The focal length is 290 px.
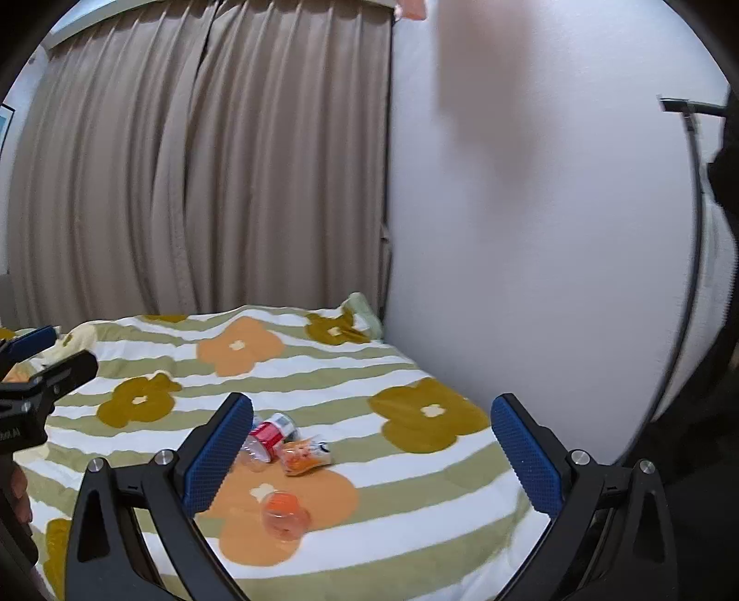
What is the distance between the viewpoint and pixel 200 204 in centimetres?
89.2

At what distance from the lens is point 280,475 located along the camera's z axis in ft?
1.267

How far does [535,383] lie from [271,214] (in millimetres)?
1119

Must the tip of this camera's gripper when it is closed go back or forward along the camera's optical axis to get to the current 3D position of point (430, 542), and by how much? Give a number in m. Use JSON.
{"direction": "forward", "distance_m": 0.149}

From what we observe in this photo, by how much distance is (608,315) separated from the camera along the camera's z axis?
484 millimetres

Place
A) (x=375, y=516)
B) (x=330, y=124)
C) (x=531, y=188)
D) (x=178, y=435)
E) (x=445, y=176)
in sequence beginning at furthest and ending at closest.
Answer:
1. (x=330, y=124)
2. (x=445, y=176)
3. (x=531, y=188)
4. (x=178, y=435)
5. (x=375, y=516)

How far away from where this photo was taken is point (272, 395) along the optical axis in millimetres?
628

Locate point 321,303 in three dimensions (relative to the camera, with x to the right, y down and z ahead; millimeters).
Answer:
(-219, -41, 1298)

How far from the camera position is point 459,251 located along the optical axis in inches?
35.65

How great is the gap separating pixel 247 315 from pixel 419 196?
30.88 inches

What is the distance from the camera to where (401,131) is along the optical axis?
1048mm

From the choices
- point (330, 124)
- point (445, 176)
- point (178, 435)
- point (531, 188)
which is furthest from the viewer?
point (330, 124)

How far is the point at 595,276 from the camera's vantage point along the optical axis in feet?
1.663

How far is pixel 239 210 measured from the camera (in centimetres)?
98.8

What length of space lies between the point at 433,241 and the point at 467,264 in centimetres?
18.4

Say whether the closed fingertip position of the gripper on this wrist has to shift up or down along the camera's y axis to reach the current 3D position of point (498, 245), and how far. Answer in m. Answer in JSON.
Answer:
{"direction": "up", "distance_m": 0.238}

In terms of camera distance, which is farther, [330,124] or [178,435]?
[330,124]

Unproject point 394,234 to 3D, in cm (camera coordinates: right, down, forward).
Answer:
(11.5, -34.6, 121.7)

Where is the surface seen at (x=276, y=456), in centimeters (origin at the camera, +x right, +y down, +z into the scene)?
(-15.8, 24.8, 42.2)

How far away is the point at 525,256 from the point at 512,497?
1.981ft

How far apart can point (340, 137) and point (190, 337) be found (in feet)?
3.287

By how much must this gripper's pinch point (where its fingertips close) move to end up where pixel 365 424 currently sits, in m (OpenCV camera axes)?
(-0.009, 0.194, 0.423)

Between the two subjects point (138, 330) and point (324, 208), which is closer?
point (138, 330)

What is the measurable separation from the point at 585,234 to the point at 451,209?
0.488m

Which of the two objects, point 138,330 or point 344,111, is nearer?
point 138,330

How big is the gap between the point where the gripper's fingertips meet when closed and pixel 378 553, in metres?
0.303

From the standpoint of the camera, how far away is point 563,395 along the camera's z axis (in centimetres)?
60.6
